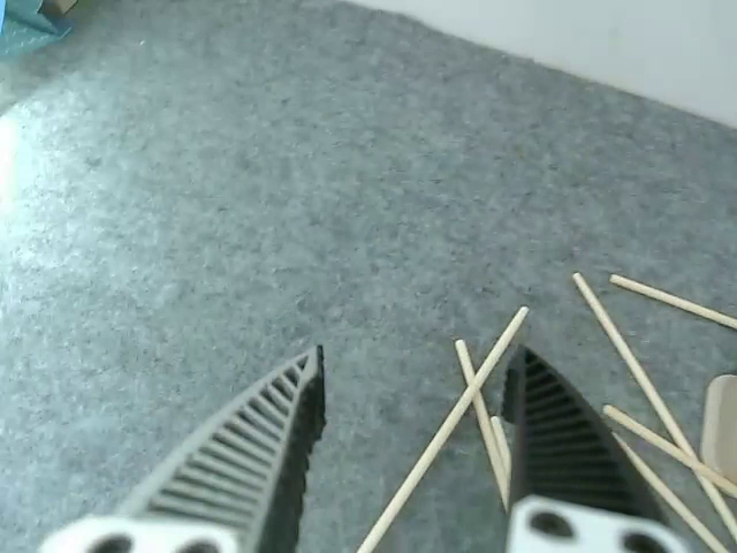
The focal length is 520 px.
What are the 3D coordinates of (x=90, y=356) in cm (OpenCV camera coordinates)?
(-14.9, 4.2, 28.1)

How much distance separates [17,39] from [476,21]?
0.34 meters

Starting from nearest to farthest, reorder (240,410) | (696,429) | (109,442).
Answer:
(240,410)
(109,442)
(696,429)

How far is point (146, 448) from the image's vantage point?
26.5 cm

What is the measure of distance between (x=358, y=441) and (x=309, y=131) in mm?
215

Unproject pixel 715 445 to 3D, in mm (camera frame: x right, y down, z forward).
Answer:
(200, 96, 298)

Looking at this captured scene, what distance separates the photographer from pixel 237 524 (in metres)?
0.08

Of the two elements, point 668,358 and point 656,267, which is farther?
point 656,267

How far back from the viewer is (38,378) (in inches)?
10.75

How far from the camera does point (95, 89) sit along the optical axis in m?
0.36

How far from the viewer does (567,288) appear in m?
0.34

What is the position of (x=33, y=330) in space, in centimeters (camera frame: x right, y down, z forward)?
(-18.1, 2.8, 28.4)

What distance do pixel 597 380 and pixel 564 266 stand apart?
0.08 metres

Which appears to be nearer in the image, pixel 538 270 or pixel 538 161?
pixel 538 270

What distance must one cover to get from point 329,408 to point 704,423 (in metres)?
0.22

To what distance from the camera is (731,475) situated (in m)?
0.28

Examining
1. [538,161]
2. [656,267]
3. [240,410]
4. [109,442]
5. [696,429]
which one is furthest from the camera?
[538,161]

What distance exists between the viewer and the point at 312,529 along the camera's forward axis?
258 millimetres

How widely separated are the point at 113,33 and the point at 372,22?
200 mm

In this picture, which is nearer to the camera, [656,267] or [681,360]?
[681,360]

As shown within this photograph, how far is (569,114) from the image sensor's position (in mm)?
412

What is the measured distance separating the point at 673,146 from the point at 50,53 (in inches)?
18.63

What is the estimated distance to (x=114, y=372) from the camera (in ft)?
0.92
